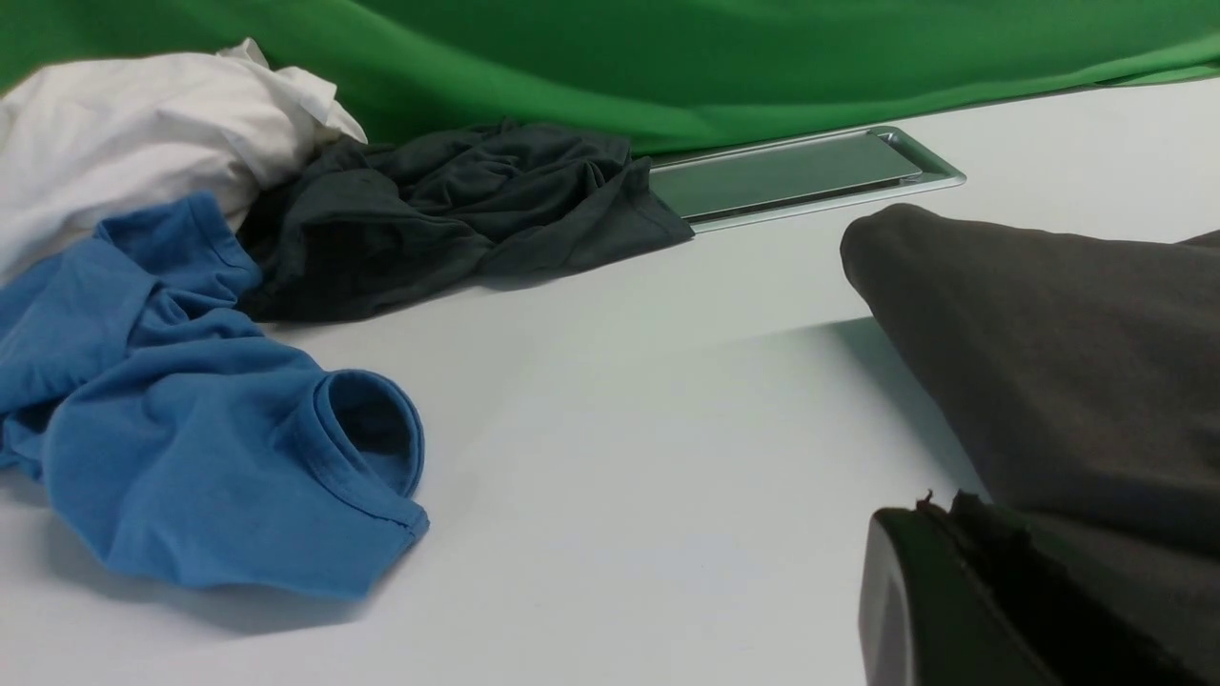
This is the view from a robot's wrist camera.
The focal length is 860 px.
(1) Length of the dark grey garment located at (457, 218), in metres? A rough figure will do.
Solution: 0.24 metres.
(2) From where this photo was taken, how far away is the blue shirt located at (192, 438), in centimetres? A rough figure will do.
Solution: 35 centimetres.
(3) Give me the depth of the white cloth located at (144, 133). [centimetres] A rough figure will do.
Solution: 46 centimetres.
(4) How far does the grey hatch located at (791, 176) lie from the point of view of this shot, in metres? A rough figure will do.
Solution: 0.59 metres.
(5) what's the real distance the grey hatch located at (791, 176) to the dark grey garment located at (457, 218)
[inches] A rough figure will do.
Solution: 9 inches.
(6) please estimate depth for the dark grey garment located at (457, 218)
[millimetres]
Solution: 510 millimetres.
